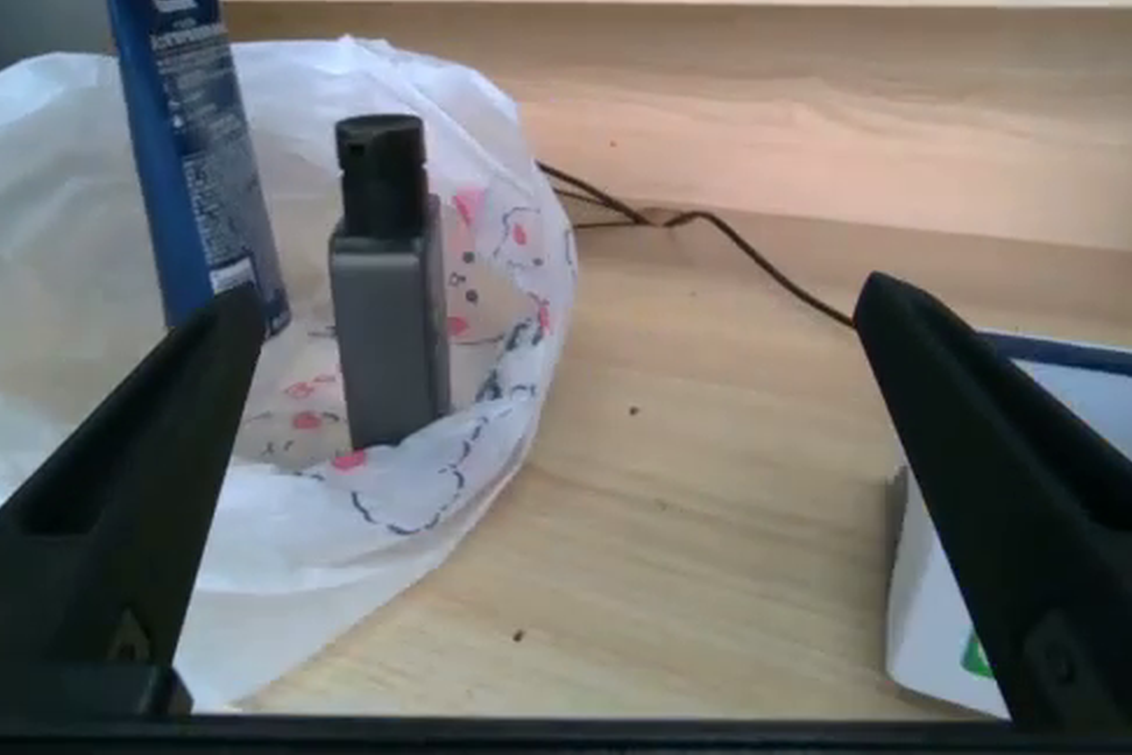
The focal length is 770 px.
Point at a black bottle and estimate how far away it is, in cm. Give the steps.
Position in the image: (385, 264)
Endpoints: (375, 115), (397, 440)
Span in pixels = √((397 − 375)² + (440 − 115)²) = 326 px
True span ≈ 12.0 cm
Distance = focal length × true span ÷ span in pixels = 770 × 12.0 ÷ 326 = 28.3 cm
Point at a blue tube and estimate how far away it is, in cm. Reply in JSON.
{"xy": [182, 99], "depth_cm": 30.2}
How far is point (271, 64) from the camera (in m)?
0.407
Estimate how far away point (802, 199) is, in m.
0.583
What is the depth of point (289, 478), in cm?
27.2
